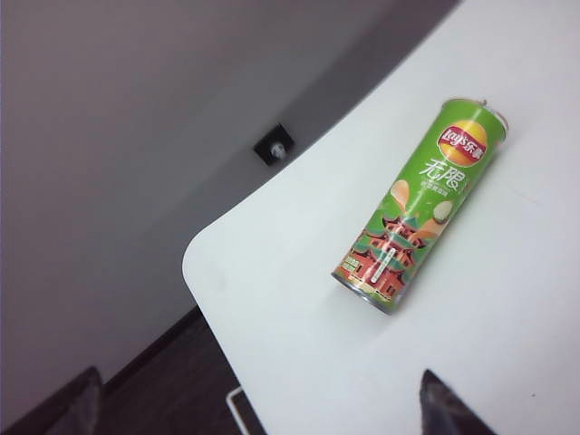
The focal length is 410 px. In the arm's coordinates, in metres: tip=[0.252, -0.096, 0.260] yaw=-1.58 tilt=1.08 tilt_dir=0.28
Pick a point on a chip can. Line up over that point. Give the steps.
Chip can: pixel (439, 174)
Spot straight below the gripper: (463, 432)
Offset right in the picture: about 0.025 m, after correcting for the viewing angle (in raw pixels, the point is left of the landing spot)
Offset up in the picture: about 0.202 m
Picture right, in the arm's axes = (cos(yaw), sin(yaw)) = (cos(-1.58), sin(-1.58)) = (-0.009, -1.000)
Picture up, in the arm's axes = (-sin(yaw), cos(yaw)) = (1.000, -0.009)
Move = offset right * picture right + offset up * picture up = 0.025 * (-0.009, -1.000) + 0.202 * (1.000, -0.009) = (0.202, -0.027) m
New position = tip + move = (0.252, -0.096) + (0.202, -0.027) = (0.454, -0.123) m
Distance to move = sqrt(0.202^2 + (-0.027)^2) = 0.204 m
Lined up before the move (within 0.02 m)? 0.204 >= 0.02, so no
